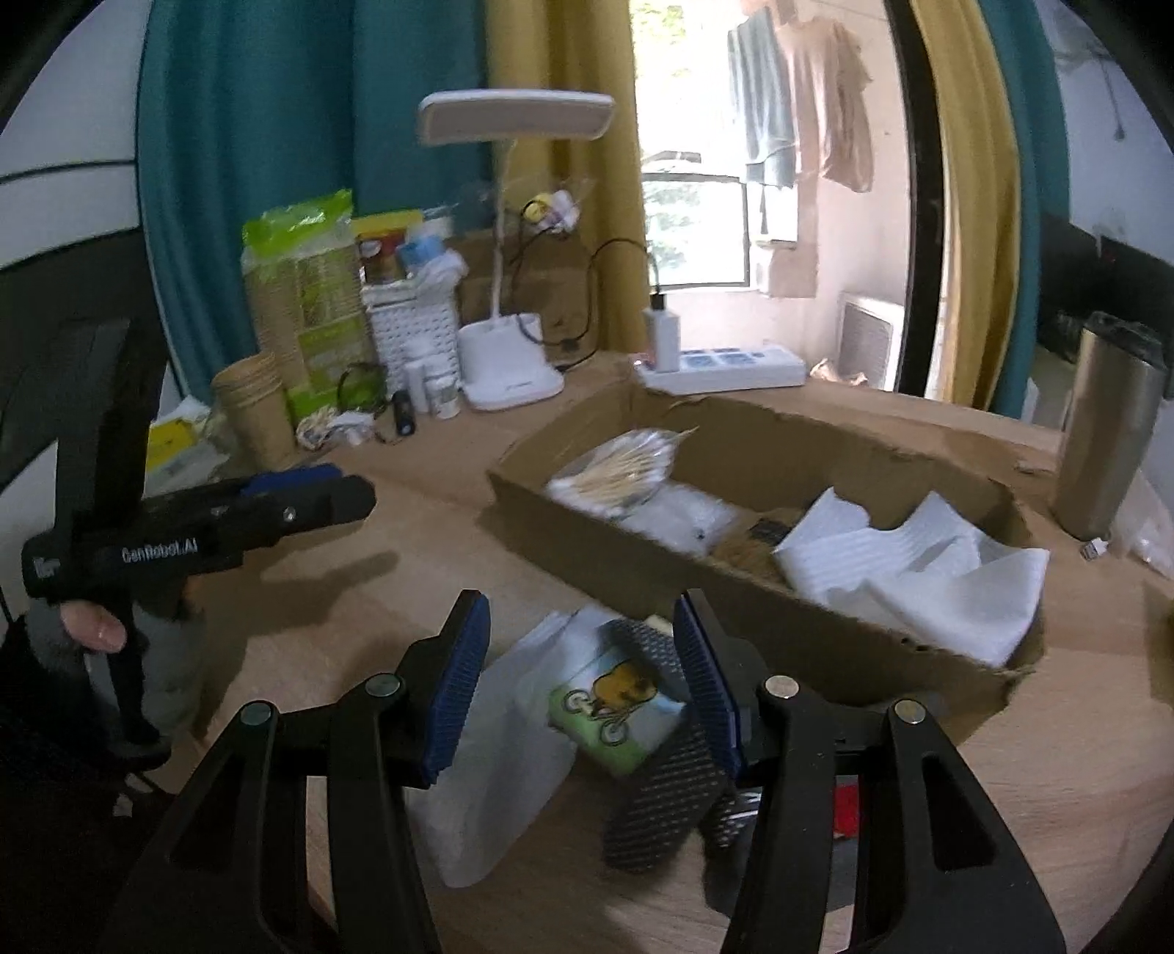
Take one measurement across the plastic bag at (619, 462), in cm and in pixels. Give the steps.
Real size ~ 3.8 cm
Endpoints: (606, 442), (645, 500)
Size in the image = sqrt((645 - 606)**2 + (500 - 442)**2) = 70 px
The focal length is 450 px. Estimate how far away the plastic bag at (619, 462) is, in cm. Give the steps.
Depth = focal length * real size / size in the image = 450 * 3.8 / 70 = 24.4 cm
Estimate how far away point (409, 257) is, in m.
0.425
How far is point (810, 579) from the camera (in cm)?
17.2
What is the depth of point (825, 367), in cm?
221.1
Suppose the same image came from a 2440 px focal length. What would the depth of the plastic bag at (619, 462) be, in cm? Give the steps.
Depth = focal length * real size / size in the image = 2440 * 3.8 / 70 = 132.5 cm
